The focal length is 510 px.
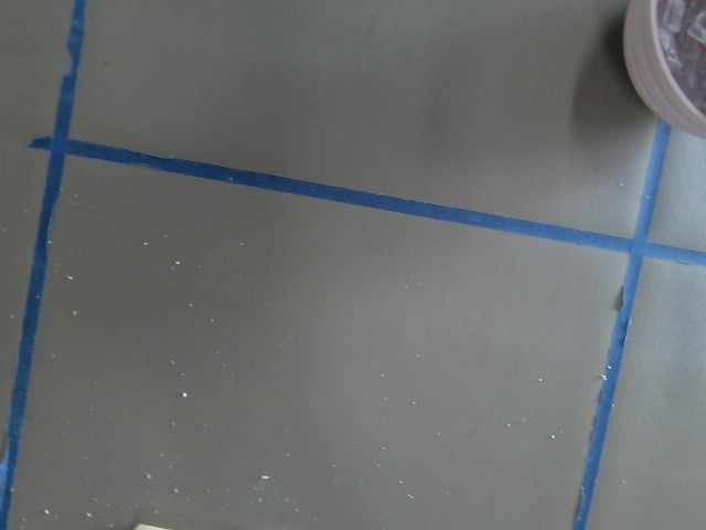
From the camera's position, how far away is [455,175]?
13.75 inches

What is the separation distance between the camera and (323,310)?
0.351 m

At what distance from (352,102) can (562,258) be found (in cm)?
18.1

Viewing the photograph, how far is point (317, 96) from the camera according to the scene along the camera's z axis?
0.340 metres

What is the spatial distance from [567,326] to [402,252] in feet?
0.425

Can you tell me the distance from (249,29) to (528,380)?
306 millimetres

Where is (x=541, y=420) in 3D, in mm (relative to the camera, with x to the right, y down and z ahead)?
(133, 112, 365)

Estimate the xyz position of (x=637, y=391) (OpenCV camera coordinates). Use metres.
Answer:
(0.204, 0.092, 0.367)

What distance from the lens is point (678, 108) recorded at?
0.290 m

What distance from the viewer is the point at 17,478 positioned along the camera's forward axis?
346 mm

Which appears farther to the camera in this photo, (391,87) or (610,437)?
(610,437)

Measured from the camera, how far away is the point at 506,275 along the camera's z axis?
0.356m

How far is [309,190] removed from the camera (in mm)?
345

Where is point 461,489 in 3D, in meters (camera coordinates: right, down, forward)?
(0.077, 0.162, 0.365)

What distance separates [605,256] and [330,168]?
20.2cm

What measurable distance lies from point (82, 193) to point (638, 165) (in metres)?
0.379

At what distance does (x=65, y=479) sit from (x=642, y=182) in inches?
17.69

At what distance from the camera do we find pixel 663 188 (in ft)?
1.176

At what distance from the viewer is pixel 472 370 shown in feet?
1.178

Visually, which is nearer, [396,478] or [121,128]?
[121,128]
